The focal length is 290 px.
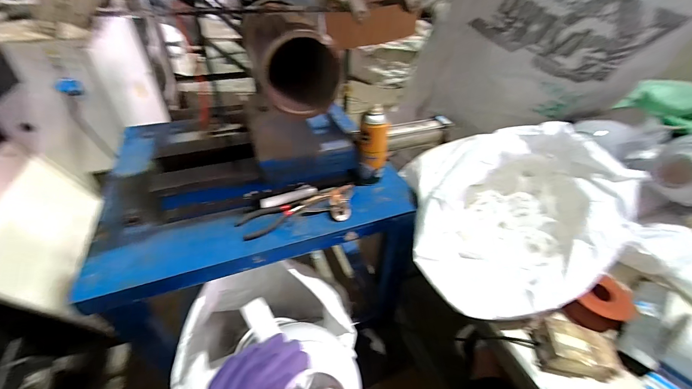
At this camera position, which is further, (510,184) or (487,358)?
(487,358)

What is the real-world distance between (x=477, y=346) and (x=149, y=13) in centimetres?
240.9

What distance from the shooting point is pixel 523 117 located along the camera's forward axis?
83.2 cm

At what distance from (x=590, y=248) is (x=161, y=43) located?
8.305 ft

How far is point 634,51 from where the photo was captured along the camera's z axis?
0.642 m

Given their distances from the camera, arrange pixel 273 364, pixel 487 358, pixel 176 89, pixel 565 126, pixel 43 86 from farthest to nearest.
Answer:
pixel 176 89 → pixel 43 86 → pixel 487 358 → pixel 565 126 → pixel 273 364

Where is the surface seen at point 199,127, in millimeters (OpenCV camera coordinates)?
(-432, -199, 870)

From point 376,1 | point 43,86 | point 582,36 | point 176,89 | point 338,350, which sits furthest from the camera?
point 176,89

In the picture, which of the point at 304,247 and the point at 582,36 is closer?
the point at 304,247

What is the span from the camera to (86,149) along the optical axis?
110.7 cm

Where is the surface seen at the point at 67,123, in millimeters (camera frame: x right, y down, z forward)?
(-970, -246, 1025)

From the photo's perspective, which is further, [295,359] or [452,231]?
[452,231]

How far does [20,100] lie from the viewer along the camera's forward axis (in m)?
0.933

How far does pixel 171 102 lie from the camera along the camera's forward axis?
6.618 ft

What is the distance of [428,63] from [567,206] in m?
0.622

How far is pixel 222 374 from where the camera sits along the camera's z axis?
0.293m

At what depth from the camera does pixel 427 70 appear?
973 millimetres

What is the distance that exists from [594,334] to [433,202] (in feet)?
1.025

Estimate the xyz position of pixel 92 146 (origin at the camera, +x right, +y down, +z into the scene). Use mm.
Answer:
(-949, -181, 1103)

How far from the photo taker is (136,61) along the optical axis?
139.1 centimetres

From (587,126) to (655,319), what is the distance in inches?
17.41

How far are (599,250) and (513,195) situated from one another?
0.182 metres

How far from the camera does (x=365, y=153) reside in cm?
63.5
